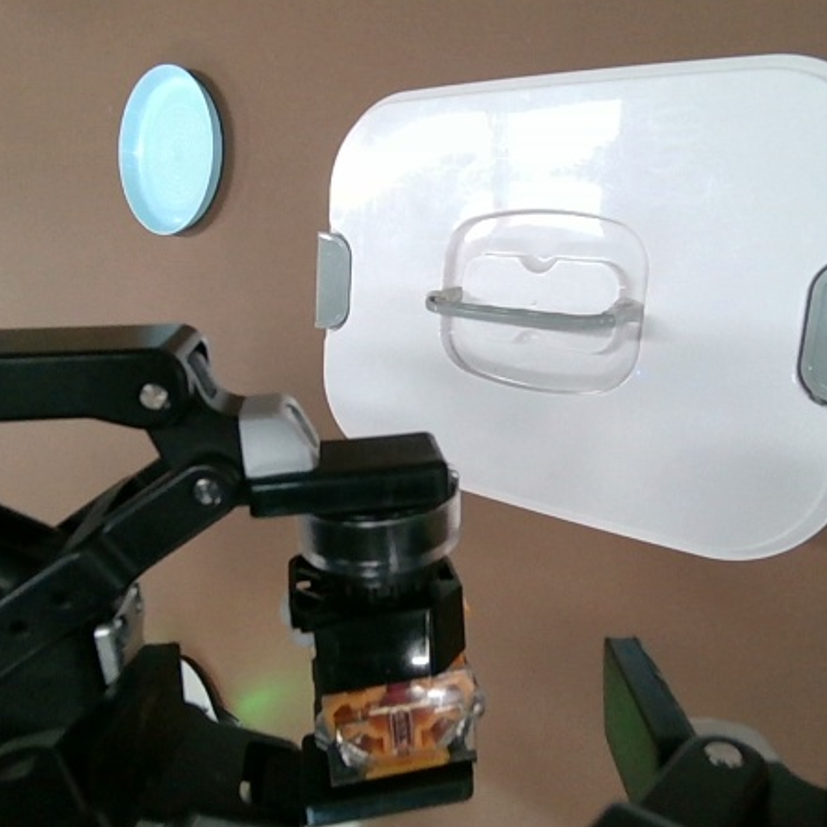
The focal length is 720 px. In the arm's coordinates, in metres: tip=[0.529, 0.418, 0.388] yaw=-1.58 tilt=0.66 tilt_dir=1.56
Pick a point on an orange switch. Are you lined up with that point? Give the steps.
Orange switch: at (400, 722)
Going straight down, the gripper lands at: (708, 466)
Error right in the picture ≈ 0.027 m (as if seen from straight overhead; perspective puts the point's pixel left of the landing spot)
Error up in the picture ≈ 0.006 m (as if seen from straight overhead; perspective puts the point's pixel below the landing spot)
Picture right, in the arm's axes = (cos(yaw), sin(yaw)) = (cos(-1.58), sin(-1.58)) = (-0.009, -1.000)
Picture up, in the arm's axes = (-sin(yaw), cos(yaw)) = (1.000, -0.009)
Move = error right · picture right + error up · picture up = 0.027 · (-0.009, -1.000) + 0.006 · (1.000, -0.009) = (0.006, -0.027) m
New position = tip + move = (0.529, 0.418) + (0.006, -0.027) = (0.535, 0.391) m
Length of the move = √(0.006² + (-0.027)²) = 0.028 m
Lined up (within 0.02 m)? 0.028 ≥ 0.02, so no
